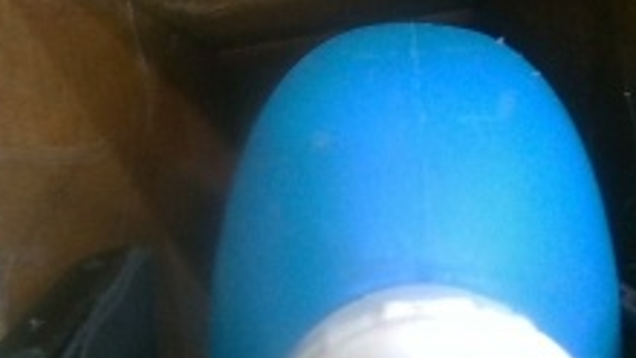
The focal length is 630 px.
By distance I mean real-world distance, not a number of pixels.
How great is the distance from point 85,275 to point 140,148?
0.184 feet

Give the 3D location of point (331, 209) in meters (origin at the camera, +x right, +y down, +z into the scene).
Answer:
(0.001, 0.004, 0.070)

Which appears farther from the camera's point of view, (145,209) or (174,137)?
(174,137)

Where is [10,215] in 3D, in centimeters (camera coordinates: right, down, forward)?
(-4.4, 0.5, 8.8)

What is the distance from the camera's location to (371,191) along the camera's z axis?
0.070 m

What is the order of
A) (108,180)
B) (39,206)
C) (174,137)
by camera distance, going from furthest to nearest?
1. (174,137)
2. (108,180)
3. (39,206)

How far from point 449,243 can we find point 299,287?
17 millimetres

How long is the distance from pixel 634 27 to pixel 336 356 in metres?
0.076

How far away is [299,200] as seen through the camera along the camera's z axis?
73 millimetres

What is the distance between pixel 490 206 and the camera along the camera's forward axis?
7.0 cm

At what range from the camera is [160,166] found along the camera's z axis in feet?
0.483

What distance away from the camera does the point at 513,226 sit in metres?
0.069

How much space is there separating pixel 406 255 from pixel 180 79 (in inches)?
4.82

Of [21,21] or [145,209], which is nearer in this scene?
[21,21]

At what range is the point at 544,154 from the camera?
0.077 metres

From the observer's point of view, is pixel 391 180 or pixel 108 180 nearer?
pixel 391 180

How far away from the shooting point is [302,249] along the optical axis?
0.069m

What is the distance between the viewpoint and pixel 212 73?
8.05 inches

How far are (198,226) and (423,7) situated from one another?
0.310ft

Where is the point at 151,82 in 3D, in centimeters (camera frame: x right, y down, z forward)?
(-3.9, -2.3, 15.0)

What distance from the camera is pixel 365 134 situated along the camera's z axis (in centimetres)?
7.5

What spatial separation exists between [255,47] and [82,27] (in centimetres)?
9.8

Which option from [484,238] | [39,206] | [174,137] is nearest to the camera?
[484,238]
